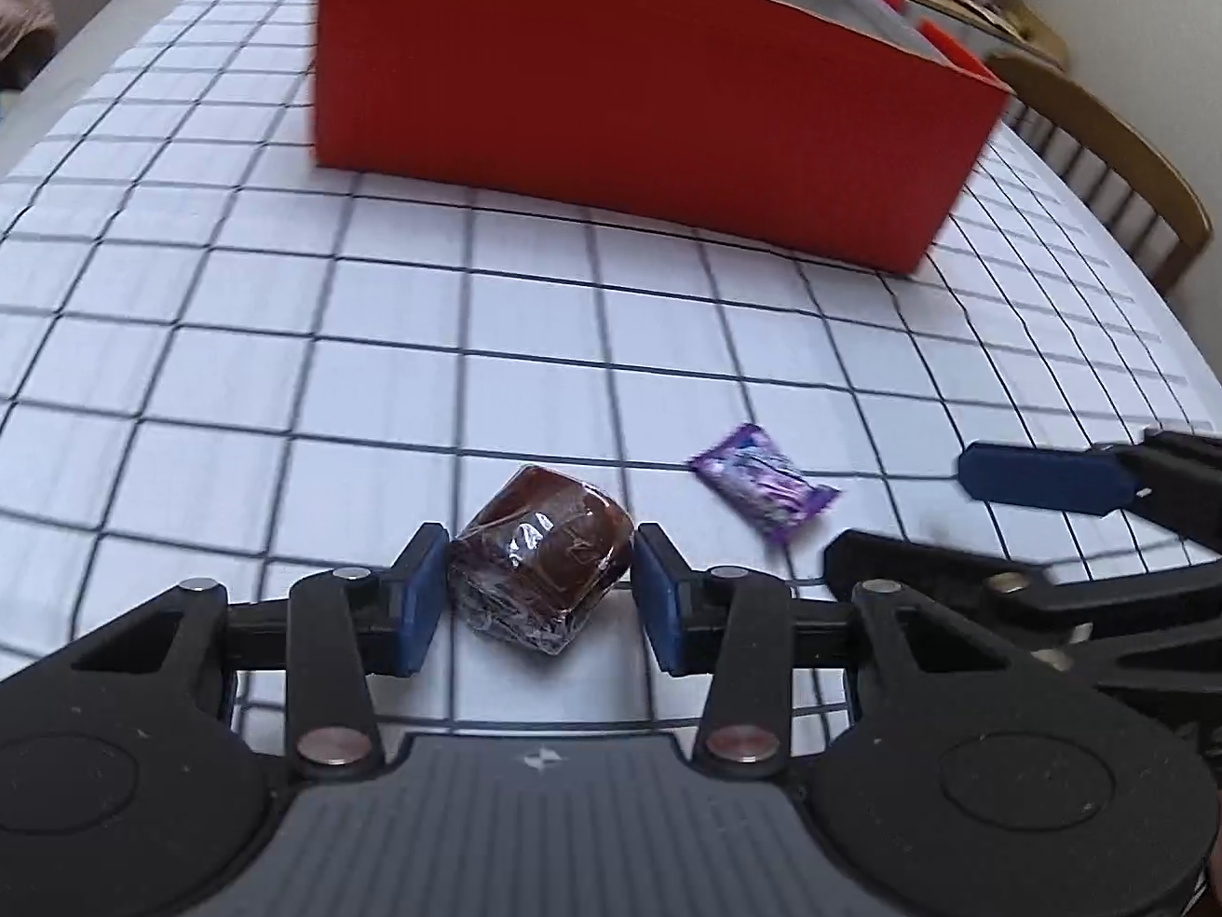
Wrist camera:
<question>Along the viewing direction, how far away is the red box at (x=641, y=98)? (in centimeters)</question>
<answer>approximately 24.3 centimeters</answer>
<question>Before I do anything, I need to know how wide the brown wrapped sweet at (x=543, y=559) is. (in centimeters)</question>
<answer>approximately 3.2 centimeters</answer>
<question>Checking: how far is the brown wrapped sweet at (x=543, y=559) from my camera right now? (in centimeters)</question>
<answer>approximately 13.8 centimeters</answer>
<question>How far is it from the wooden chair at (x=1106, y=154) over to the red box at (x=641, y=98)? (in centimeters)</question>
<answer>approximately 99.1 centimeters</answer>
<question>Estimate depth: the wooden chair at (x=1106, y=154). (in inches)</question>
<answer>approximately 29.6 inches</answer>
